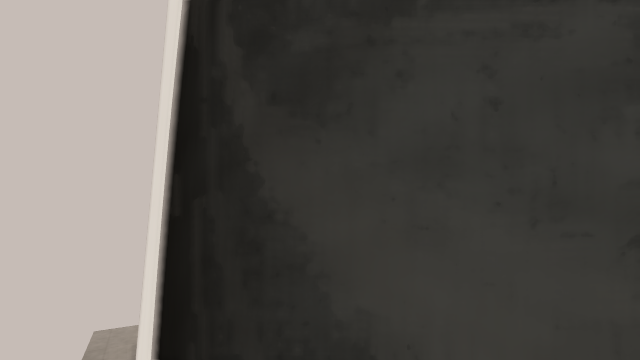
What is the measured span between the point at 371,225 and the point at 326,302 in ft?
0.173

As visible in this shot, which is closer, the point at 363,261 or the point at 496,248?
the point at 496,248

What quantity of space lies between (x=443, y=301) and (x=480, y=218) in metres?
0.029

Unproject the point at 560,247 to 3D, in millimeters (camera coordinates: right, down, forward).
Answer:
(54, 15, 65)

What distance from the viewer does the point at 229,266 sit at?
316 millimetres

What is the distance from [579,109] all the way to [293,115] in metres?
0.157

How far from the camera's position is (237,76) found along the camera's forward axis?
35.4 cm

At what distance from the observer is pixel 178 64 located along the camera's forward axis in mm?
1638

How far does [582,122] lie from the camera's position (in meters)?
0.064

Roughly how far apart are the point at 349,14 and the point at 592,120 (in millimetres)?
120

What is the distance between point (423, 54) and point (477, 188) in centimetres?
5.3

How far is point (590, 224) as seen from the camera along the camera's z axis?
6.1 centimetres

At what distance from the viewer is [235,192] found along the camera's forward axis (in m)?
0.319

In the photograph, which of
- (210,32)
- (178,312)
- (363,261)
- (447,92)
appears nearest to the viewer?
(447,92)

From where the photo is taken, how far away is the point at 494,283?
0.077 m

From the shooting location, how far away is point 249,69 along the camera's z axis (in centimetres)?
30.8

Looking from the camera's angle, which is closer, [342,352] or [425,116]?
[425,116]

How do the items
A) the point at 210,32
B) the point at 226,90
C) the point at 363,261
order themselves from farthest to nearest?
1. the point at 210,32
2. the point at 226,90
3. the point at 363,261

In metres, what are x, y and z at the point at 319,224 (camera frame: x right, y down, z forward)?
(0.000, 0.024, 0.158)

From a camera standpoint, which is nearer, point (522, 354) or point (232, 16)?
point (522, 354)

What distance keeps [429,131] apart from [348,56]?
6.9 cm

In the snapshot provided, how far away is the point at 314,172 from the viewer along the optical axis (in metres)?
0.167

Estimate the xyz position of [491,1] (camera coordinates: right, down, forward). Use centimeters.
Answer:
(5.0, -5.2, 8.4)
